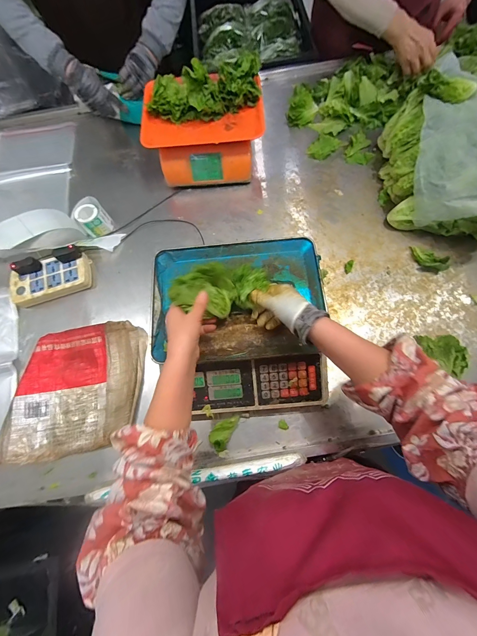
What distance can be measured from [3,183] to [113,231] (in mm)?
367

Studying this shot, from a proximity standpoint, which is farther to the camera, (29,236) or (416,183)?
(29,236)

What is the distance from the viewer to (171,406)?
354 mm

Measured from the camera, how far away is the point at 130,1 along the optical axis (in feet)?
2.353

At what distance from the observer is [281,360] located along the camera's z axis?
502 mm

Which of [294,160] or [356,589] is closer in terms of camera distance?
[356,589]

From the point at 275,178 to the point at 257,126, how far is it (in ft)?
0.436

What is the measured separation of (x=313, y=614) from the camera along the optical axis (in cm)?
17.7

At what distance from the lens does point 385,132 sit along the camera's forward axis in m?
0.682

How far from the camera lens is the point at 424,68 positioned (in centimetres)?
72.8

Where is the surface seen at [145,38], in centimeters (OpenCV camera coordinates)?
(-24.2, -73.0, 69.5)

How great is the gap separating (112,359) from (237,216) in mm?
463

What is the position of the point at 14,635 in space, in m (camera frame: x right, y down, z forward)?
(-0.482, 0.681, 0.571)

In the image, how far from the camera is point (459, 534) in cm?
20.0

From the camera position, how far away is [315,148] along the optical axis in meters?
0.725

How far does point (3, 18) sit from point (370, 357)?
3.456 ft

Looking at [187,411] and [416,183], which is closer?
[187,411]

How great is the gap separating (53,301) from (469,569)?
79.0cm

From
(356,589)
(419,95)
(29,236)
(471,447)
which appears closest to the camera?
(356,589)

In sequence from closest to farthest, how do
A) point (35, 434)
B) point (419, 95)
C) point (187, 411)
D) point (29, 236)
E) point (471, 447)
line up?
1. point (471, 447)
2. point (187, 411)
3. point (35, 434)
4. point (419, 95)
5. point (29, 236)

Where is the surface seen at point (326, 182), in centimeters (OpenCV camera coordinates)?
(23.6, -36.4, 71.3)

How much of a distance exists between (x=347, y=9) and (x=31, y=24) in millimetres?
783

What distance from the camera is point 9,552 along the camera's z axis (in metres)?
0.564
